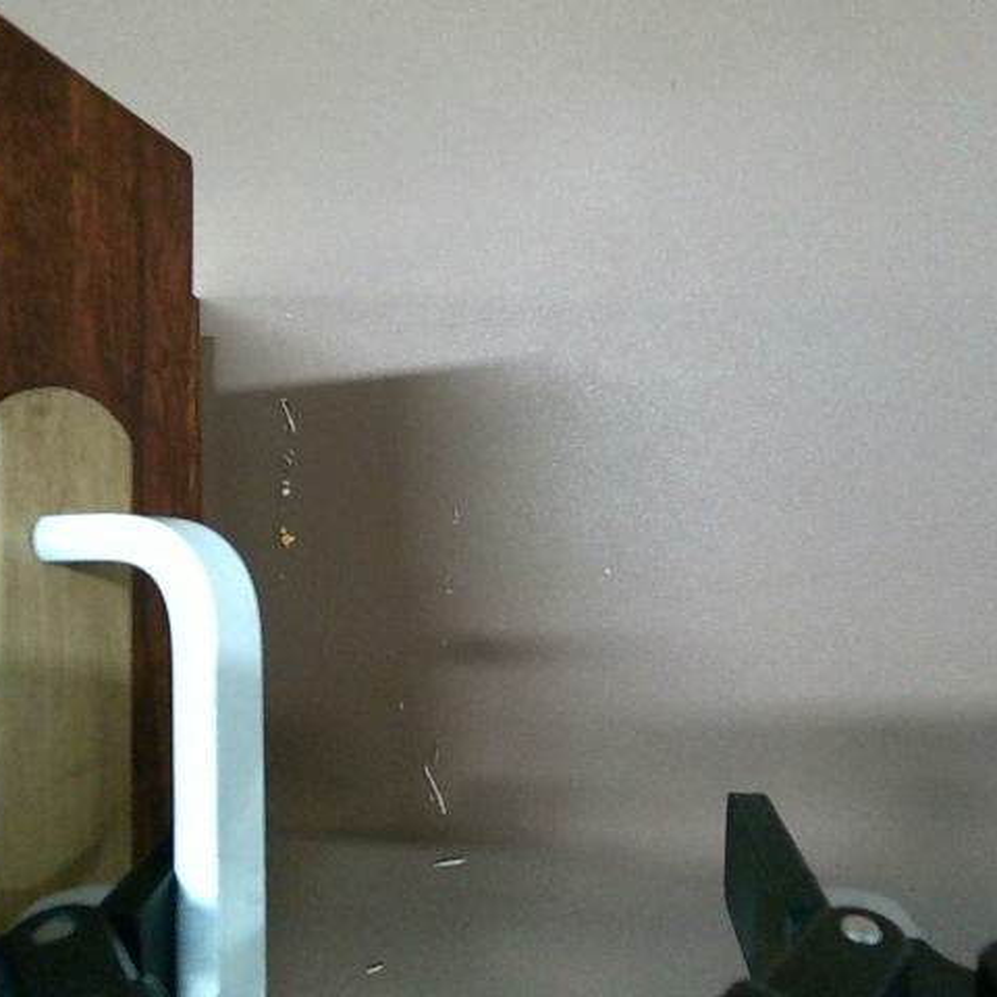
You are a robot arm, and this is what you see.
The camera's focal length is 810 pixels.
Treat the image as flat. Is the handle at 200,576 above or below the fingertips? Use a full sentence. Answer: In the image, the handle at 200,576 is above the fingertips.
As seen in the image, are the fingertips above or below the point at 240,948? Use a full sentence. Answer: The fingertips appear above the point at 240,948 in the image.
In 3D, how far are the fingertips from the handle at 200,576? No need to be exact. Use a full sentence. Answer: The distance separating the handle at 200,576 from the fingertips is 8 centimeters.
